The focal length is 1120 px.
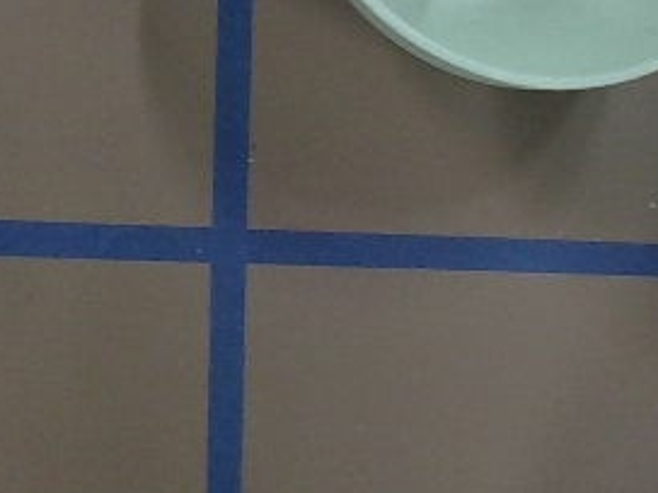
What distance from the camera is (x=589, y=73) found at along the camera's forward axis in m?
0.284

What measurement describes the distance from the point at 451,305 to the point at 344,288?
32 mm

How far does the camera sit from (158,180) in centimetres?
31.7

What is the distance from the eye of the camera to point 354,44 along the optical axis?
0.327m

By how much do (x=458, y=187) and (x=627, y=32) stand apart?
0.066m

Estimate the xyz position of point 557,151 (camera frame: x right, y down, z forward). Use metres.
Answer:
(0.068, -0.028, 0.334)

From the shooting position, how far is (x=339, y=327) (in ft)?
1.059

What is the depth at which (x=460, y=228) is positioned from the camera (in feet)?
1.081

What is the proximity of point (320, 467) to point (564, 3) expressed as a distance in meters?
0.148

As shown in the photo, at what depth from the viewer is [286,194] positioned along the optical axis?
323 millimetres

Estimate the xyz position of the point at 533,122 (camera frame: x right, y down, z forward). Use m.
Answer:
(0.061, -0.037, 0.334)

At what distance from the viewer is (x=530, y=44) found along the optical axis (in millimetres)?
302

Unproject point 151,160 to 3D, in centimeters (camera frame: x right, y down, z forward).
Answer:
(-5.0, -2.4, 31.7)

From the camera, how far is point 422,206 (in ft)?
1.077

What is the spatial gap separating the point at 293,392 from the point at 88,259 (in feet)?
0.226

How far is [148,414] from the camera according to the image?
12.33 inches

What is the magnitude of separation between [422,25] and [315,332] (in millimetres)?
91

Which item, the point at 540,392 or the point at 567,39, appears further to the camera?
the point at 540,392

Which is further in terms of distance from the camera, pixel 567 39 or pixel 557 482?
pixel 557 482

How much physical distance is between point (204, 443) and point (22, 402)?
0.051 meters
